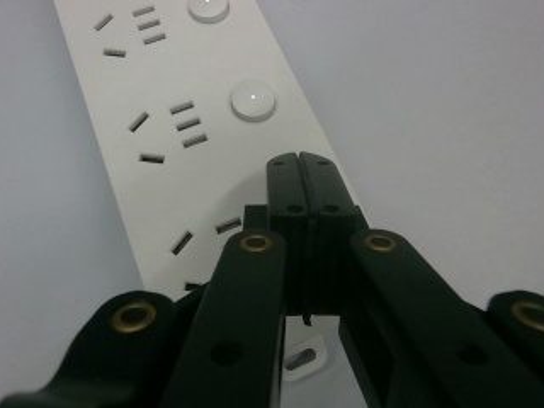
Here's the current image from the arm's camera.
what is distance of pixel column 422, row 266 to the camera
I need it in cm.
7.1
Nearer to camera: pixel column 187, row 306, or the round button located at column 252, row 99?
pixel column 187, row 306
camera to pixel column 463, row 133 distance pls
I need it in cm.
15.4
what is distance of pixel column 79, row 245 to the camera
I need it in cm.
13.6
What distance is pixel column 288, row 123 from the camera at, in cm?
12.0
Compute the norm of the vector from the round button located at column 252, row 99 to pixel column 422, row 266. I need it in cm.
7.7
